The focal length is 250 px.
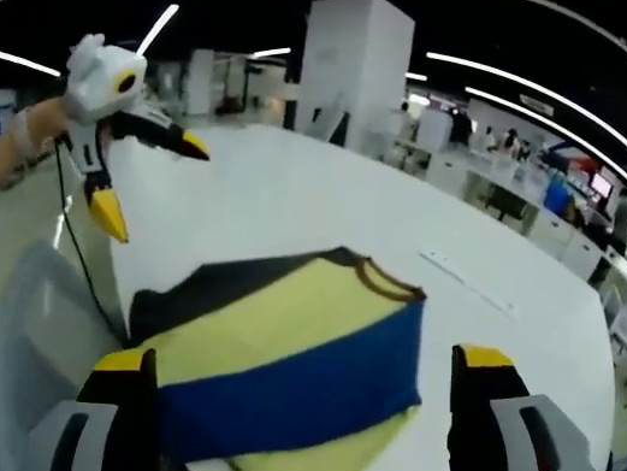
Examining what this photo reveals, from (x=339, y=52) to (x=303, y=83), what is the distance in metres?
0.722

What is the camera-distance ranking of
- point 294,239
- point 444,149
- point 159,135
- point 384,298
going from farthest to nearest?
point 444,149 > point 294,239 > point 384,298 > point 159,135

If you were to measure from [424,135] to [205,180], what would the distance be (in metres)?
2.225

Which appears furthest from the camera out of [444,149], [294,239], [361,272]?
[444,149]

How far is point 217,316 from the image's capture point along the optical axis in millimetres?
305

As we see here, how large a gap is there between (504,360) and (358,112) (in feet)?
9.718

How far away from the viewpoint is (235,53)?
445.3cm

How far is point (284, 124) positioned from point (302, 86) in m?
0.754

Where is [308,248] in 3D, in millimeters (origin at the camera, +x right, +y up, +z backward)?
(-9, -26, -503)

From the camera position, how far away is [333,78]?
2666 mm

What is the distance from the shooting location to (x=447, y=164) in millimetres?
2086

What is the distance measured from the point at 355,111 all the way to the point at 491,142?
4.182 metres

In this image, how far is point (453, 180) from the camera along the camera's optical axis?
2.090 m

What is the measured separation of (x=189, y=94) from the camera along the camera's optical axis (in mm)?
4557

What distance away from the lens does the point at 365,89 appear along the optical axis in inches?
99.24

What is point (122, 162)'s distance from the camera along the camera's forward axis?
2.740 feet

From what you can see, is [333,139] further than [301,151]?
Yes

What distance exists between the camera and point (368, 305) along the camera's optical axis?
1.275ft

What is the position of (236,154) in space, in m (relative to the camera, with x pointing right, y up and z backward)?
(-0.325, 0.345, -1.015)

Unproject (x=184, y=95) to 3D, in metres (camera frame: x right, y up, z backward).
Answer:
(-2.807, 3.116, -4.513)

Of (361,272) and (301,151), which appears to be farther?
(301,151)

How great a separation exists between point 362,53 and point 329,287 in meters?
2.884

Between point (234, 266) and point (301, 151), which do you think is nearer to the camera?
point (234, 266)
